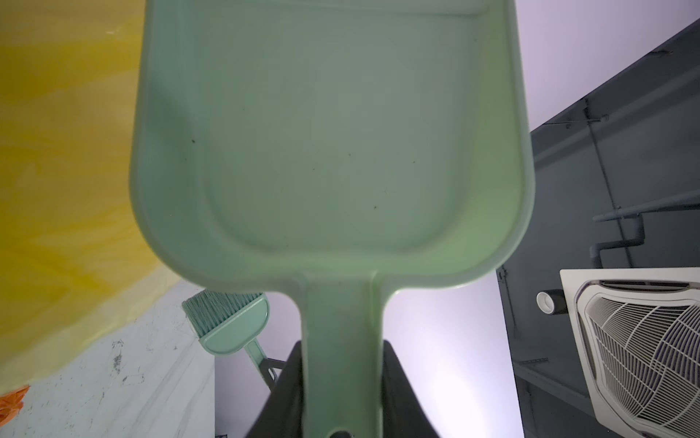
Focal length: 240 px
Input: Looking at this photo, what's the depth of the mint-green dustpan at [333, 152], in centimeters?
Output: 10.8 cm
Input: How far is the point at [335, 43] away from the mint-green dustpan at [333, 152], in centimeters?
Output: 4.6 cm
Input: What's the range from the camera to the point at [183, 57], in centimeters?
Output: 10.4 cm
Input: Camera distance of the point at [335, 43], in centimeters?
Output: 11.0 cm
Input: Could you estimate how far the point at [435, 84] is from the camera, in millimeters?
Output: 110 mm
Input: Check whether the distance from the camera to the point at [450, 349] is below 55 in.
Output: yes
